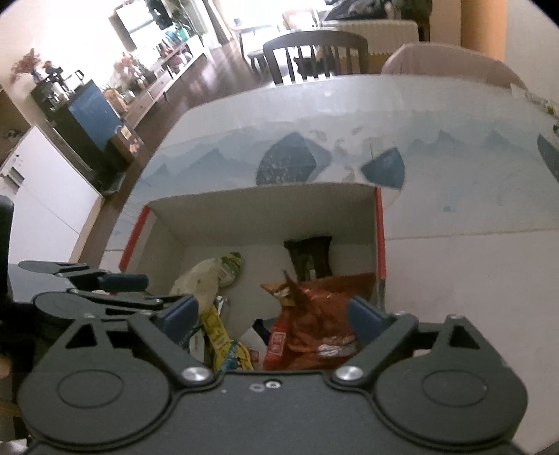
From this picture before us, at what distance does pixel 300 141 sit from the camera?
1.501ft

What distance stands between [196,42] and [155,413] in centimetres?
452.9

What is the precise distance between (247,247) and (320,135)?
259 millimetres

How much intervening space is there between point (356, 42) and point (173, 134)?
70.3 cm

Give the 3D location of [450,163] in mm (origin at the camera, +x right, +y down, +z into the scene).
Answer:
(290, -126, 347)

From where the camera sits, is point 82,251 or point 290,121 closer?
point 290,121

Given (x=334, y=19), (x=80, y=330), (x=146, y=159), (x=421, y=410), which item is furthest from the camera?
(x=146, y=159)

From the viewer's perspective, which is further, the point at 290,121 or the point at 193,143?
the point at 193,143

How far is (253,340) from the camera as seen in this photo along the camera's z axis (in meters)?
0.238

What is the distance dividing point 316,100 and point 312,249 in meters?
0.392

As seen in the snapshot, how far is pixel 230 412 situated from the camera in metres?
0.044

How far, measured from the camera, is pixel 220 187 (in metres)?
0.450

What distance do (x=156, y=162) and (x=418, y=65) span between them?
2.595 ft

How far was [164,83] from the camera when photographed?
8.292ft

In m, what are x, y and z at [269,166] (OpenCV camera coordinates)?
(-0.012, -0.128, 0.443)

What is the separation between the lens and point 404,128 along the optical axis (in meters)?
0.411

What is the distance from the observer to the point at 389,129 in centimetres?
41.8

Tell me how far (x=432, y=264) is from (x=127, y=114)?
274.3 centimetres

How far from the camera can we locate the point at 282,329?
210 millimetres

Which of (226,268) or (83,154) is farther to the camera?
(83,154)

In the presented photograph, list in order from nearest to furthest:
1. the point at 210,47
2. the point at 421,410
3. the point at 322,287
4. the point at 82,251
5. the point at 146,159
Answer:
the point at 421,410
the point at 322,287
the point at 82,251
the point at 146,159
the point at 210,47

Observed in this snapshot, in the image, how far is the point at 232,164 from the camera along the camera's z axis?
18.69 inches

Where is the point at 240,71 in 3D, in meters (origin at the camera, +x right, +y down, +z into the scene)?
(-0.432, -2.027, 2.657)
